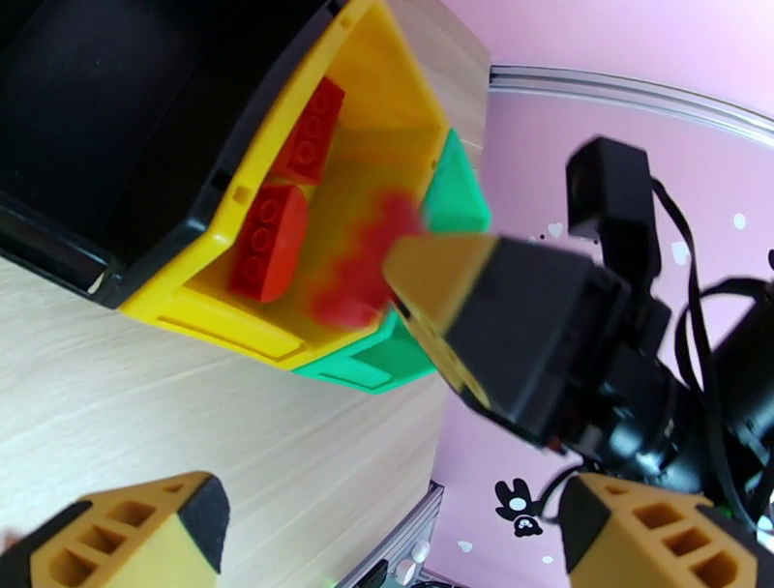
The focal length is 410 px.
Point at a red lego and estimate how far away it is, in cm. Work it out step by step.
Position in the image: (270, 240)
Opposite edges: (254, 299), (283, 184)
Size in the image = sqrt((283 - 254)^2 + (299 - 184)^2) = 119 px
Physical size ≈ 6.2 cm
Distance from the camera = focal length * physical size / size in the image = 410 * 6.2 / 119 = 21.4 cm
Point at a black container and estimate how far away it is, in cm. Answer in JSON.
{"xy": [135, 102], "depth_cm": 14.0}
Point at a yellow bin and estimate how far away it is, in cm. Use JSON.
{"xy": [393, 125], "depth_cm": 24.8}
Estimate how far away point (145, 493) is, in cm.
7.2
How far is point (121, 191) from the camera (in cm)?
14.8
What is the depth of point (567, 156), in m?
0.523
